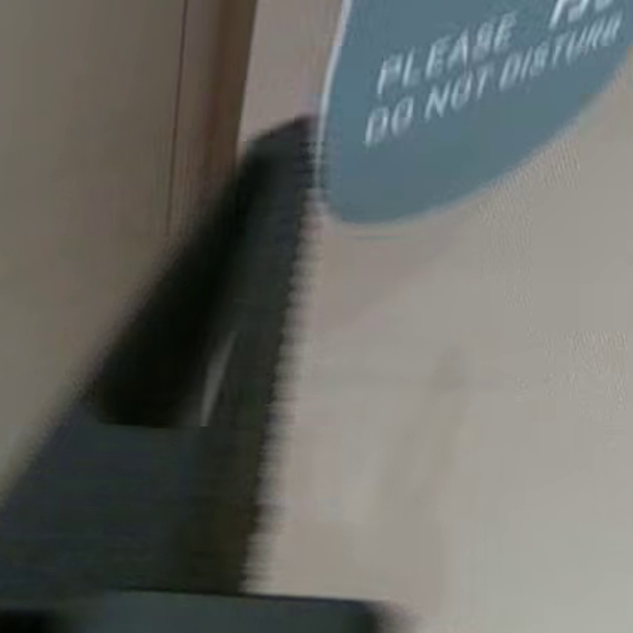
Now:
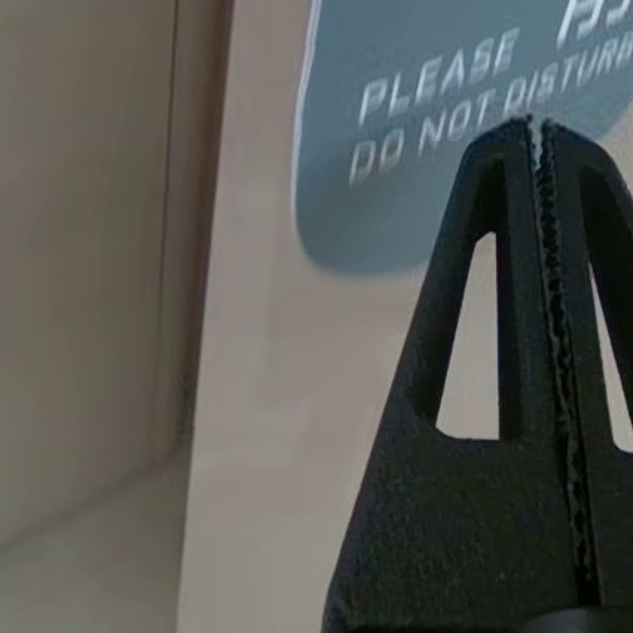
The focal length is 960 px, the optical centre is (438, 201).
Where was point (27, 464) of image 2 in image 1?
[33, 412]
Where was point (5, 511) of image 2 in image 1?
[11, 458]
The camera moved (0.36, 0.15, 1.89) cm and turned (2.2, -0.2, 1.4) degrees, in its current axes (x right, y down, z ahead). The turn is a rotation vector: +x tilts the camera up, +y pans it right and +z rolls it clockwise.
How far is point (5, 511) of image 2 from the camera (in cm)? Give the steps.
In image 1: (11, 458)
Lens distortion: small
Corrected for the turn = (11, 458) rotated by (-2.2, 0.2, -1.4) degrees = (17, 508)
Shift in x = 17 − 5 = 12 px
Pixels from centre = 17 − 438 = -421 px
Depth = (focal length × move right − pixels from centre × move ahead) ÷ shift = (960 × 0.36 − (-421) × 1.89) ÷ 12 = (345.6 − (-795.69)) ÷ 12 = 1141.29 ÷ 12 = 95.1 cm
